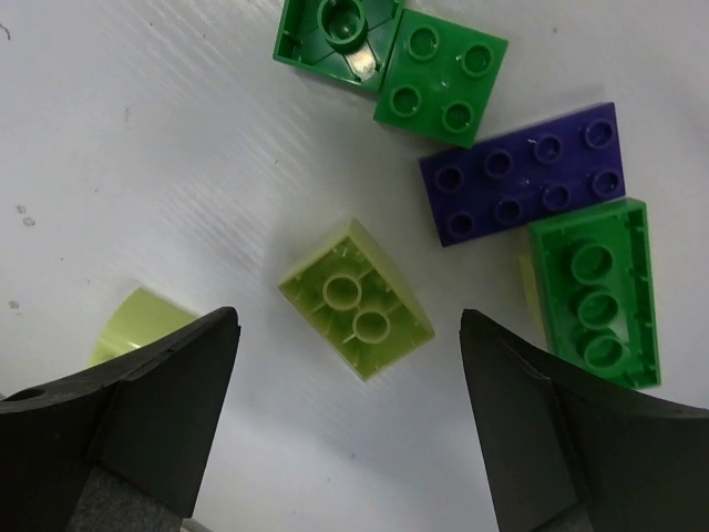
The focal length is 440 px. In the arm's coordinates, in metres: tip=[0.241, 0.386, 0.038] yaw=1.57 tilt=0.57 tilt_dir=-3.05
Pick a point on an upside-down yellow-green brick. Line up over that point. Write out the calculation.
Upside-down yellow-green brick: at (355, 303)
Where the gripper would land: (347, 316)
Error right in the image: about 0.003 m
Error up in the image: about 0.006 m
Image right, in the arm's axes = (cos(yaw), sin(yaw)) = (cos(1.57), sin(1.57)) = (0.001, 1.000)
Image up, in the arm's axes = (-sin(yaw), cos(yaw)) = (-1.000, 0.001)
Move = error right * image right + error up * image up = 0.003 * (0.001, 1.000) + 0.006 * (-1.000, 0.001) = (-0.006, 0.003) m
New position = tip + move = (0.241, 0.386) + (-0.006, 0.003) = (0.235, 0.389) m
Length of the move = sqrt((-0.006)^2 + 0.003^2) = 0.007 m
Lined up already (within 0.02 m)? 0.007 < 0.02, so yes
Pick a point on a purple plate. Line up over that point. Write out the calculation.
Purple plate: at (522, 174)
Where the gripper would land: (347, 316)
Error right in the image: about 0.057 m
Error up in the image: about 0.048 m
Image right, in the arm's axes = (cos(yaw), sin(yaw)) = (cos(1.57), sin(1.57)) = (0.001, 1.000)
Image up, in the arm's axes = (-sin(yaw), cos(yaw)) = (-1.000, 0.001)
Move = error right * image right + error up * image up = 0.057 * (0.001, 1.000) + 0.048 * (-1.000, 0.001) = (-0.048, 0.057) m
New position = tip + move = (0.241, 0.386) + (-0.048, 0.057) = (0.193, 0.443) m
Length of the move = sqrt((-0.048)^2 + 0.057^2) = 0.075 m
Lined up already (within 0.02 m)? 0.075 >= 0.02, so no
